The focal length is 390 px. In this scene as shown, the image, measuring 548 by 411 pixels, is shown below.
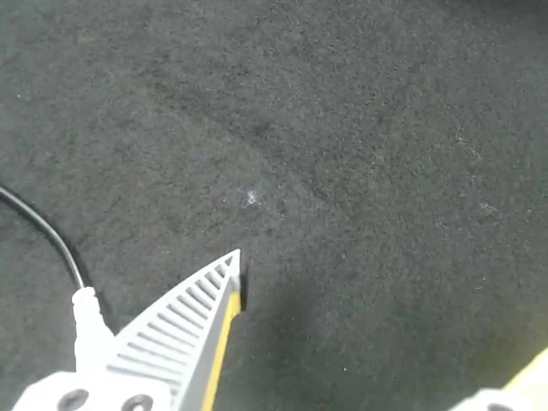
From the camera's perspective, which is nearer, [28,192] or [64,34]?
[28,192]

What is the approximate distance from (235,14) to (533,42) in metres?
0.195

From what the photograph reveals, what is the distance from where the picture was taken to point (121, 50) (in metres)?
0.206

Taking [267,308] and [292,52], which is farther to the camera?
[292,52]

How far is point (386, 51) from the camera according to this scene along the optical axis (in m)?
0.232

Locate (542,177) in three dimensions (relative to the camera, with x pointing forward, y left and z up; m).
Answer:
(0.209, -0.148, 0.013)

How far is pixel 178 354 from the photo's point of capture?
91 mm

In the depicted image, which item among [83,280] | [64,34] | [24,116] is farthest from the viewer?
[64,34]

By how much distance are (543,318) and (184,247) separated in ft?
0.536

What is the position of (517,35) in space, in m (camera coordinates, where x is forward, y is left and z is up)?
(0.255, -0.166, 0.109)

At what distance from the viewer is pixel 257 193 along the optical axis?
0.182 metres

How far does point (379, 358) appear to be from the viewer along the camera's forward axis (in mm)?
158

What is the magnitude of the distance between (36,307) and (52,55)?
0.127m

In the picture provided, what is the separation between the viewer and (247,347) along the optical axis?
0.500 feet

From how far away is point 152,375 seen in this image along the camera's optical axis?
85mm

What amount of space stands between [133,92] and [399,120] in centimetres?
14.0

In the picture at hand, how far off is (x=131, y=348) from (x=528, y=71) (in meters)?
0.273

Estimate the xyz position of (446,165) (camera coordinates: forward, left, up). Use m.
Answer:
(0.203, -0.094, 0.019)

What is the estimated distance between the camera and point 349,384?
15.2cm

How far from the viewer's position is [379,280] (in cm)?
17.2

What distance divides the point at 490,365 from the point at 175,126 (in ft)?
0.577

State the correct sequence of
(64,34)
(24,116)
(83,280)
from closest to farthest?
1. (83,280)
2. (24,116)
3. (64,34)

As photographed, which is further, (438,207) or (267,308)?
(438,207)
